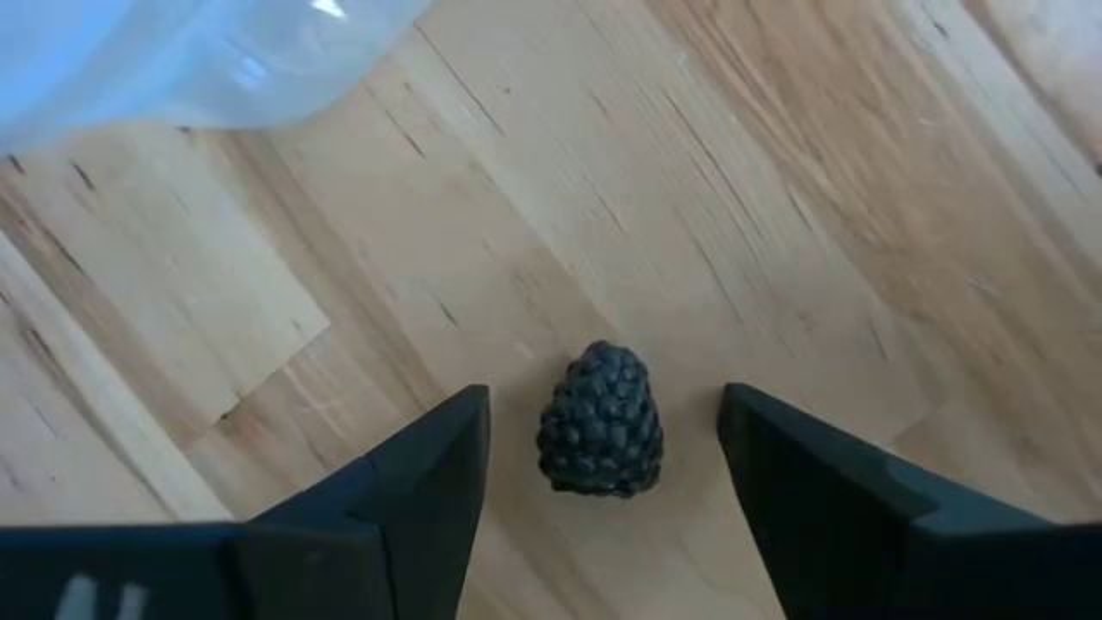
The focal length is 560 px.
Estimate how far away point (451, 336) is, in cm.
11.8
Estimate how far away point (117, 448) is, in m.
0.12
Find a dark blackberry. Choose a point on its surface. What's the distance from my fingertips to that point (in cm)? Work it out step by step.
Where the fingertips would meet: pixel (616, 408), depth ≈ 10.9 cm
Dark blackberry: pixel (601, 422), depth ≈ 9.5 cm
Forward = object depth - fingertip depth = 9.5 - 10.9 = -1.4 cm
Right of the fingertips ≈ -0.4 cm
Down from the fingertips ≈ 0.0 cm
Straight-line distance = √(forward² + right² + down²) = √((-1.4)² + (-0.4)² + 0.0²) = 1.5 cm
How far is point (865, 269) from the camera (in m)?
0.11
